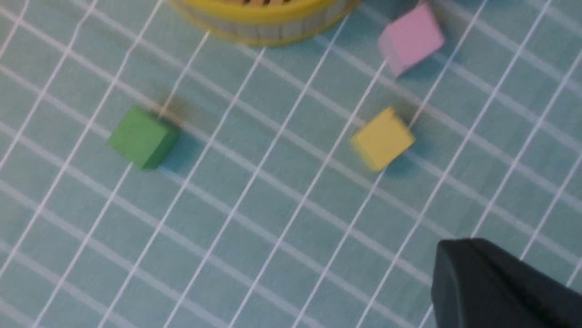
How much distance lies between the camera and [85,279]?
0.36 meters

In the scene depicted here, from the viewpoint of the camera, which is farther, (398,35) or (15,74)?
(15,74)

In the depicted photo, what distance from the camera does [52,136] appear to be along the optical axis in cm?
36.2

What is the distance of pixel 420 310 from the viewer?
14.15 inches

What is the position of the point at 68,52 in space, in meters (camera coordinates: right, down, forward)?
(-0.202, -0.104, 0.362)

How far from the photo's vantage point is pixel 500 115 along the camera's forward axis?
14.25 inches

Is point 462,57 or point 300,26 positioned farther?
point 462,57

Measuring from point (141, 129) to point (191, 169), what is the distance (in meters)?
0.06

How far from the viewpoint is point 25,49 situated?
36.2 cm

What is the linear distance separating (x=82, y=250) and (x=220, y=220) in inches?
4.79

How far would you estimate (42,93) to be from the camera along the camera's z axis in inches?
14.27

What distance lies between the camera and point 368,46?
1.185ft

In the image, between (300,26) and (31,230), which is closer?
(300,26)

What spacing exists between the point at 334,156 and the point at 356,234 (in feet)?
0.23

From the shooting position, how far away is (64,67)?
0.36m

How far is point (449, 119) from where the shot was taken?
1.188 ft

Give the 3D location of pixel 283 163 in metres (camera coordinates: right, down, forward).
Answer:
(-0.014, -0.007, 0.363)

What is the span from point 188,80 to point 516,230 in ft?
1.03

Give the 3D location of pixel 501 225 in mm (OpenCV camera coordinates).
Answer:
(176, 47, 362)

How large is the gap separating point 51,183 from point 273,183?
0.637ft
